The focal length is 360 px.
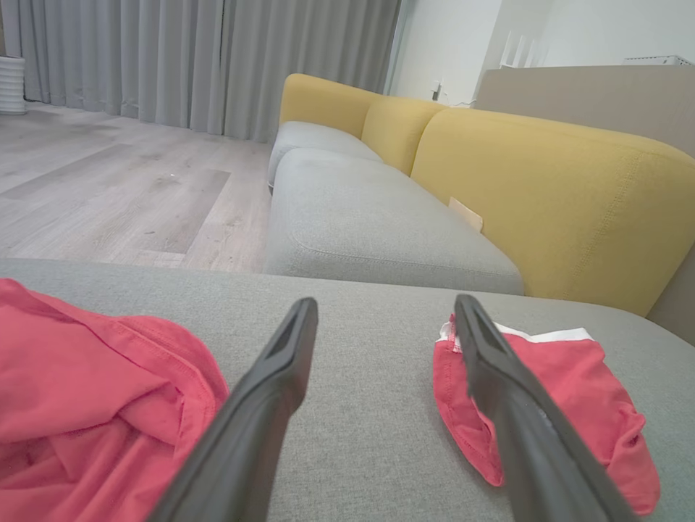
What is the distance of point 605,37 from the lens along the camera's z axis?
1.311 meters

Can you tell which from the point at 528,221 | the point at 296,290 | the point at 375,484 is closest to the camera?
the point at 375,484

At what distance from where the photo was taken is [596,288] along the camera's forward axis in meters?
0.721

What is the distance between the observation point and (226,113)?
3476 millimetres

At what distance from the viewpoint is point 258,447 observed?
0.064 meters

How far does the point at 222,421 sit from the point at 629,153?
2.848 feet

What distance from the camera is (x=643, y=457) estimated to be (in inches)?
8.54

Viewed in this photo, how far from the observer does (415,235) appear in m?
0.773

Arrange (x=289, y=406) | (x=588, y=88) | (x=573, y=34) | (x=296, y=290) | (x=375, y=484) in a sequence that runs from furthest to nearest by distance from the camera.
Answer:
(x=573, y=34) → (x=588, y=88) → (x=296, y=290) → (x=375, y=484) → (x=289, y=406)

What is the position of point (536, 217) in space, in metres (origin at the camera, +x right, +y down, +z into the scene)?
(0.467, -0.109, 0.834)

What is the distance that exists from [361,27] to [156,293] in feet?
12.146

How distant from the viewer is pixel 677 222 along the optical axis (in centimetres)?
67.4

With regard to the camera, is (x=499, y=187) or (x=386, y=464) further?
(x=499, y=187)

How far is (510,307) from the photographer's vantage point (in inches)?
19.49

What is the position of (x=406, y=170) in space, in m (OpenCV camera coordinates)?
(0.296, -0.452, 1.762)

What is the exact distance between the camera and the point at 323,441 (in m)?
0.240

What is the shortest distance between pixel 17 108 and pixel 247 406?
3.525m

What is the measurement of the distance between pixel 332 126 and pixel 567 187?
2.290 metres

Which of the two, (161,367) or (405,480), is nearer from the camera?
(405,480)

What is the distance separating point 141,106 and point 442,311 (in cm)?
372.7

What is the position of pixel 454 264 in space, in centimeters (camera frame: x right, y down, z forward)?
(22.6, 0.7, 73.1)

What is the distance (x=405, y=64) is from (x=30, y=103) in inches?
121.98

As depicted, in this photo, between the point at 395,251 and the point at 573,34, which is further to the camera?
the point at 573,34
